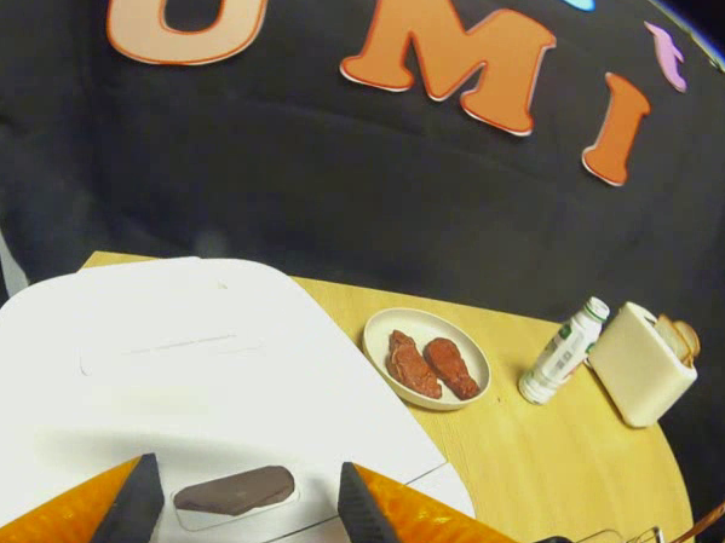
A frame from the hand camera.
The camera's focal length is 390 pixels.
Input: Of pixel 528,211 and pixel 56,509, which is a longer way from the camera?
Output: My answer is pixel 528,211.
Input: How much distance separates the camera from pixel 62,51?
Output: Roughly 42.1 cm.
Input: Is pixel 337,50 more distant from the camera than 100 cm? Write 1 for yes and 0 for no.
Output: 0
